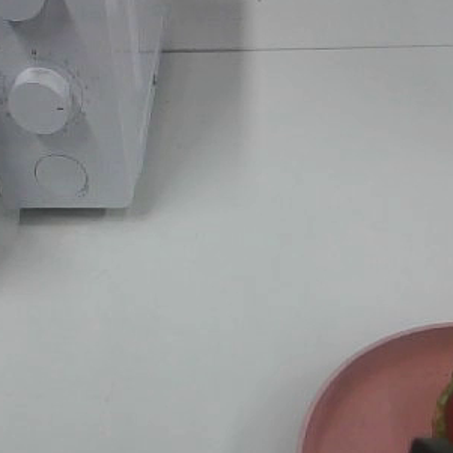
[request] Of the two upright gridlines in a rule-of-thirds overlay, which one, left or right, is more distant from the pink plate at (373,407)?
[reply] Left.
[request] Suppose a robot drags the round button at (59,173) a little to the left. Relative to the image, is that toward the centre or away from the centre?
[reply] Away from the centre.
